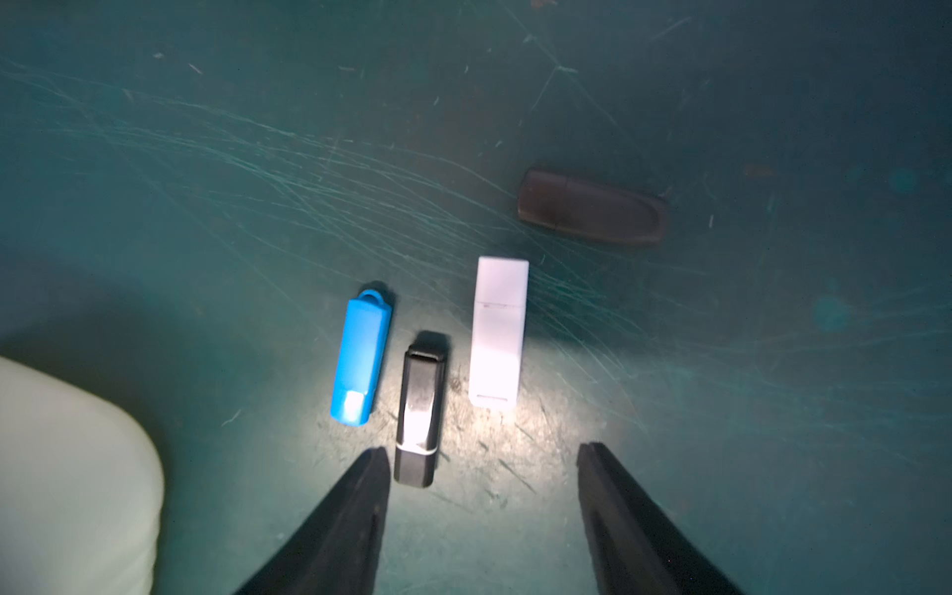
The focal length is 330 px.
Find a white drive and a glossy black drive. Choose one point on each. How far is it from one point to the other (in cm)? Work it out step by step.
White drive: pixel (499, 335), depth ≈ 13.4 cm
Glossy black drive: pixel (419, 407), depth ≈ 13.8 cm
Gap across the image ≈ 4.3 cm
Depth gap = 13.8 - 13.4 = 0.4 cm
Total distance = sqrt(gap across the image^2 + depth gap^2) = sqrt(4.3^2 + 0.4^2) = 4.3 cm
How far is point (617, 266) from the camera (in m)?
0.130
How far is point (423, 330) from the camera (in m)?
0.143
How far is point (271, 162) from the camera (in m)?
0.141
